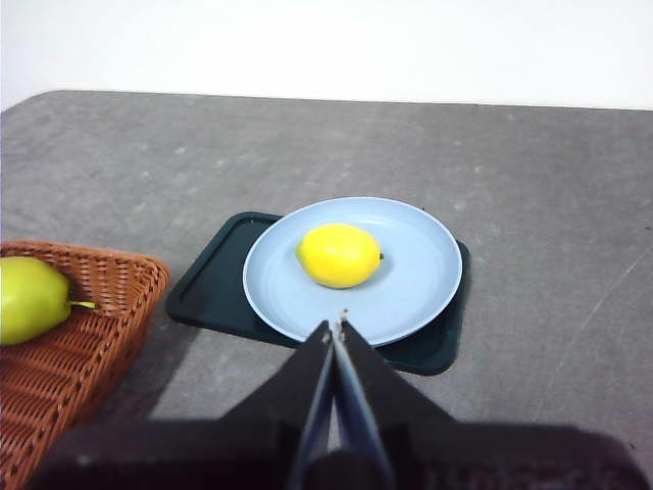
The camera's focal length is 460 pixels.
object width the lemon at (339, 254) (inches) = 2.7
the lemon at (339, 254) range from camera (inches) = 15.5
